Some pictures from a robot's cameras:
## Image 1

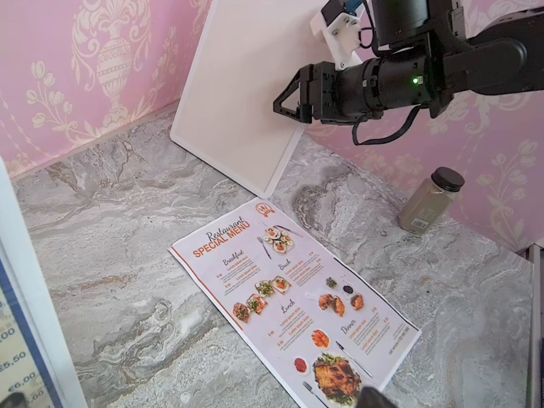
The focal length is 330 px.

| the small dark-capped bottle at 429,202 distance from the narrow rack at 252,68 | 14 in. |
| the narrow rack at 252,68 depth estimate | 22 in. |
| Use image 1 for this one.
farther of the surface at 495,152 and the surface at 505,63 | The surface at 495,152. |
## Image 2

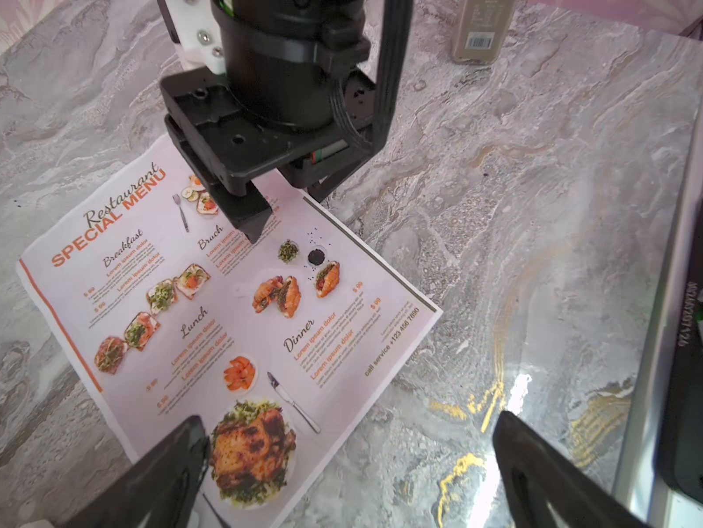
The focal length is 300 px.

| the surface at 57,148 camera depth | 12 in. |
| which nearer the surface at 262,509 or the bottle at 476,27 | The surface at 262,509. |
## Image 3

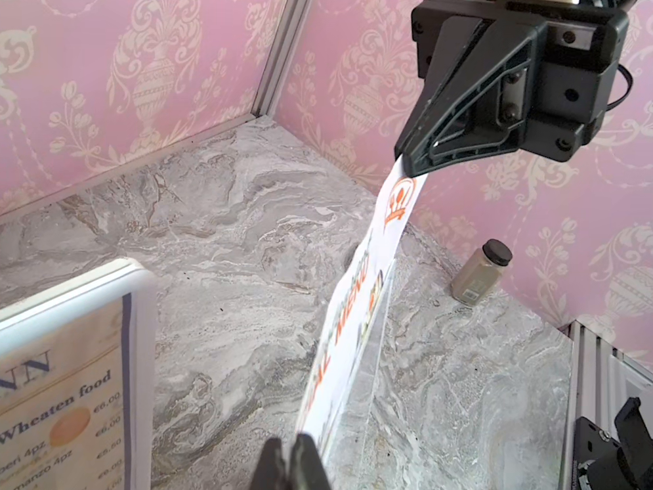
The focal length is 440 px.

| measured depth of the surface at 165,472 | 17 in. |
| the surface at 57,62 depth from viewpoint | 19 in. |
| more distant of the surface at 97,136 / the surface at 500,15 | The surface at 97,136. |
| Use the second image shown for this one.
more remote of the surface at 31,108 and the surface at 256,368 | The surface at 31,108. |
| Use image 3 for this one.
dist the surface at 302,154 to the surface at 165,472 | 24 in. |
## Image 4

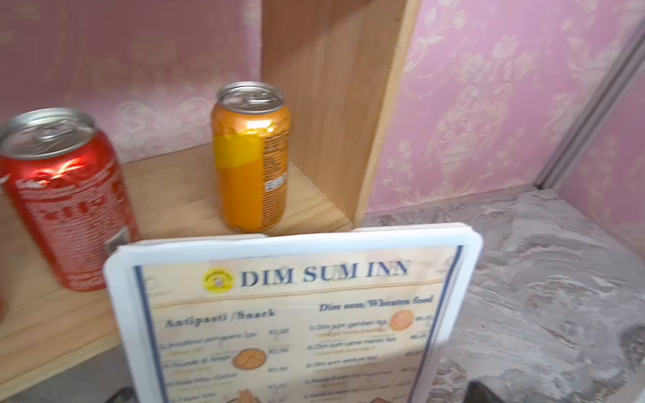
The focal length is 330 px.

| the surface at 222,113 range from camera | 10 in. |
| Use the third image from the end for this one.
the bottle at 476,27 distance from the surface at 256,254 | 10 in. |
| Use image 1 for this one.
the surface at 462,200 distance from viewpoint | 30 in. |
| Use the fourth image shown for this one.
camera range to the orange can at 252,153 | 10 in. |
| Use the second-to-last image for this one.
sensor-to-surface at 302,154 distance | 35 in. |
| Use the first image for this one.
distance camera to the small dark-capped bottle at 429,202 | 24 in. |
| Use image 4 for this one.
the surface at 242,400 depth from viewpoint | 9 in. |
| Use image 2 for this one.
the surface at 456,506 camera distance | 7 in. |
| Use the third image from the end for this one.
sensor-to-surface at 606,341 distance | 8 in. |
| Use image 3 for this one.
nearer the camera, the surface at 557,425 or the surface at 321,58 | The surface at 557,425. |
